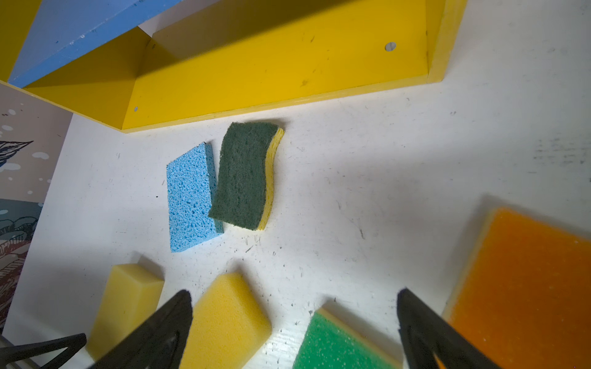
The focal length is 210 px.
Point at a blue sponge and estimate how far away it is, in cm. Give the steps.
Pixel: (191, 183)
Edge pixels: (185, 153), (197, 244)
Size in pixels = sqrt((197 - 185)^2 + (244 - 153)^2) = 92 px
True size: about 12.0 cm
Distance = focal length * true size / size in pixels = 210 * 12.0 / 92 = 27.4 cm
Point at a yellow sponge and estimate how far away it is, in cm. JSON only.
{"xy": [134, 287], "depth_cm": 25.4}
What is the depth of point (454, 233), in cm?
15.8
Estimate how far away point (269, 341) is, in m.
0.198
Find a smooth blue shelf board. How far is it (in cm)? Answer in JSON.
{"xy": [74, 26], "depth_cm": 19.6}
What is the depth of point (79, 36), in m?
0.183
